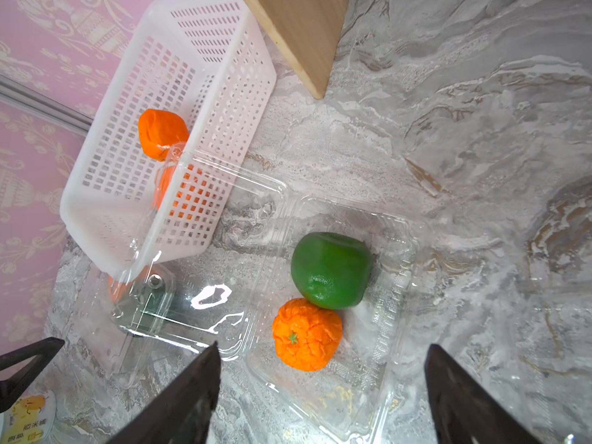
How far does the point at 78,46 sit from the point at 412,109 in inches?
25.43

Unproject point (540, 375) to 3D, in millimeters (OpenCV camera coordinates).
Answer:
(181, 106, 169)

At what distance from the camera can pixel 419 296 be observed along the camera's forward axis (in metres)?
0.223

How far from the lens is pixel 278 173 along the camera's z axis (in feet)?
1.124

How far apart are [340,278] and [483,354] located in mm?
128

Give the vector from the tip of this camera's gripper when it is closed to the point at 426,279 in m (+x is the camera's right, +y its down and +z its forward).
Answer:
(0.112, 0.001, 0.126)

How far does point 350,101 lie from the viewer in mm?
306

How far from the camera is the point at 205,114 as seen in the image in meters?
0.269

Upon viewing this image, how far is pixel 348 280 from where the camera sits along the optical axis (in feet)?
0.676

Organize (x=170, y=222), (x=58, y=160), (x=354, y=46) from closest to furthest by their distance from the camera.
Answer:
(x=170, y=222)
(x=354, y=46)
(x=58, y=160)

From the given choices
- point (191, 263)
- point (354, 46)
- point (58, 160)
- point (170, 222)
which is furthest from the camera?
point (58, 160)

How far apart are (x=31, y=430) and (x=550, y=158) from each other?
2.670 feet

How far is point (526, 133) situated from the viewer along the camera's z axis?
0.202 meters

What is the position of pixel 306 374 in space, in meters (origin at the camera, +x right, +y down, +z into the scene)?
(0.012, 0.150, 0.265)

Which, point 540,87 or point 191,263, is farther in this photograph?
point 191,263

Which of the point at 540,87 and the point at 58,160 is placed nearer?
the point at 540,87

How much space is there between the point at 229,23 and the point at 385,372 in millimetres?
440

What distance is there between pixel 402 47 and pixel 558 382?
0.330 meters

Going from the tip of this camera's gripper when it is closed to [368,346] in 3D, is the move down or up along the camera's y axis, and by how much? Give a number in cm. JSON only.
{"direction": "down", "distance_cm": 6.3}

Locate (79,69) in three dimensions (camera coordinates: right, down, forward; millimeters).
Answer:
(-463, -307, 579)

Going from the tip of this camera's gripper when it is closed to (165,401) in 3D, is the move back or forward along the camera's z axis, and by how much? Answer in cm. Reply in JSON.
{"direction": "back", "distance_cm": 2.1}

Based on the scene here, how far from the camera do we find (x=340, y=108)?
312 millimetres

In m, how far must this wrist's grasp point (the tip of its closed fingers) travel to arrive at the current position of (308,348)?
0.131

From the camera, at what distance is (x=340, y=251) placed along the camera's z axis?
0.211 metres

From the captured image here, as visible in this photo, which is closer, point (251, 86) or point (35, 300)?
point (251, 86)

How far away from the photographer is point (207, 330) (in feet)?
1.149

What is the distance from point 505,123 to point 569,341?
0.569 ft
